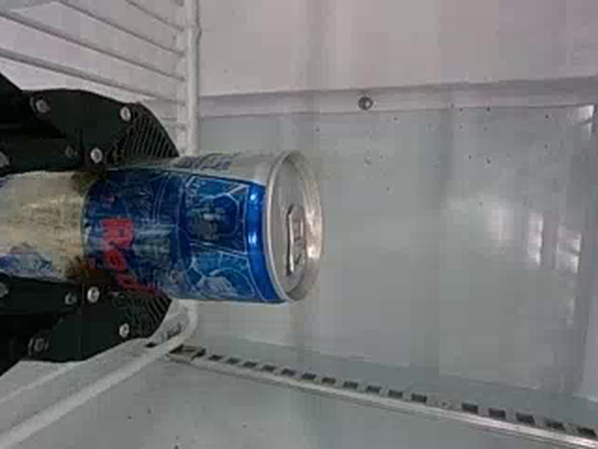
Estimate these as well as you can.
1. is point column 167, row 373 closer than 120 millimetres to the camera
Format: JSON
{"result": false}
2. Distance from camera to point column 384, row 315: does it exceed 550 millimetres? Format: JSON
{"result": false}
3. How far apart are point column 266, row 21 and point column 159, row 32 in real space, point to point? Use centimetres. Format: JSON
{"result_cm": 8.0}
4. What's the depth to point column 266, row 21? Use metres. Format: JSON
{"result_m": 0.275}
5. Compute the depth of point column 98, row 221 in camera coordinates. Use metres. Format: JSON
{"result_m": 0.140}
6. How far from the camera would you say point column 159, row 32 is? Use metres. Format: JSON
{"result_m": 0.292}
